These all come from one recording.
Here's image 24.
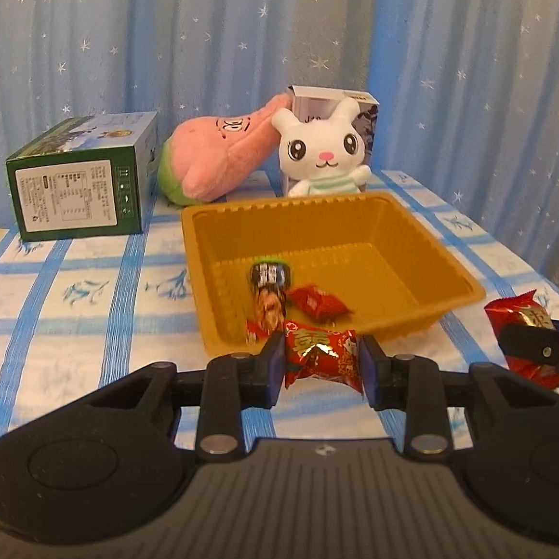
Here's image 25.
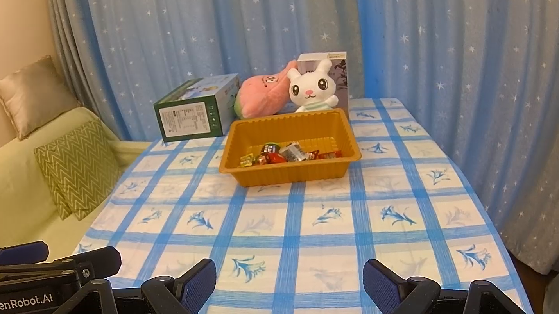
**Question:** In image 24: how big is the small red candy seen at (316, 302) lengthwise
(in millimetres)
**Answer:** 51 millimetres

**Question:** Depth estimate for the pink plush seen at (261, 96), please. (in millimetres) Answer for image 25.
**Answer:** 797 millimetres

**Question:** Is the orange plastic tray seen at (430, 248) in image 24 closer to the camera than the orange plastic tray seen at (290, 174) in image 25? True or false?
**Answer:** True

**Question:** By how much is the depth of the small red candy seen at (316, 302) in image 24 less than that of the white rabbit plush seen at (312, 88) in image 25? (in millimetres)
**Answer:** 354 millimetres

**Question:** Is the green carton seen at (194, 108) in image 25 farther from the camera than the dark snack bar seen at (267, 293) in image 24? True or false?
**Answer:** True

